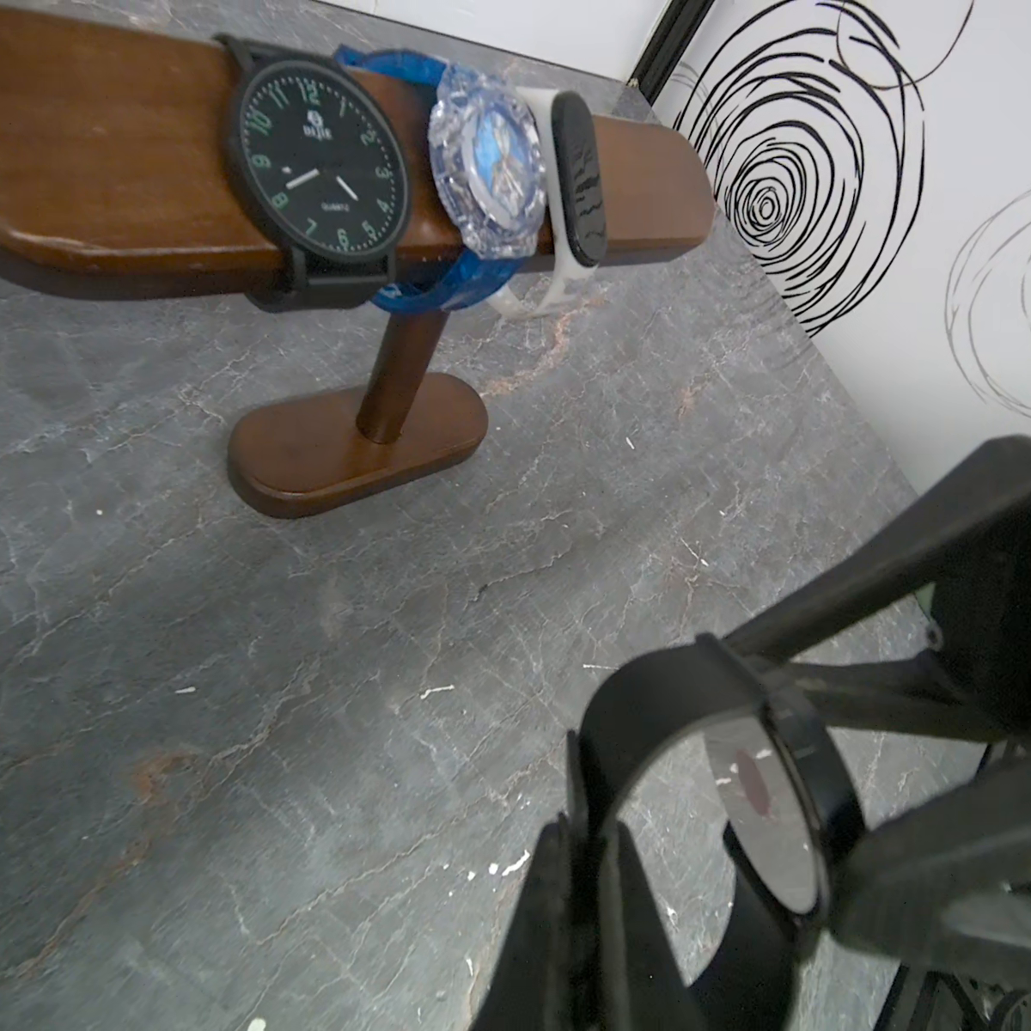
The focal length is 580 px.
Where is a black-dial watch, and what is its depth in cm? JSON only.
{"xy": [314, 155], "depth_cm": 12.9}
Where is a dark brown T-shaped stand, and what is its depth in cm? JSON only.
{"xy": [51, 123], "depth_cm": 10.5}
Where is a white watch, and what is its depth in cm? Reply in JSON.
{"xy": [561, 109], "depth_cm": 17.2}
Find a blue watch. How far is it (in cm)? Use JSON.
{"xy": [480, 126], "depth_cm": 14.9}
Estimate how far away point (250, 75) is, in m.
0.12
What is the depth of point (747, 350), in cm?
53.3
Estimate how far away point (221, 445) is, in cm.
24.9
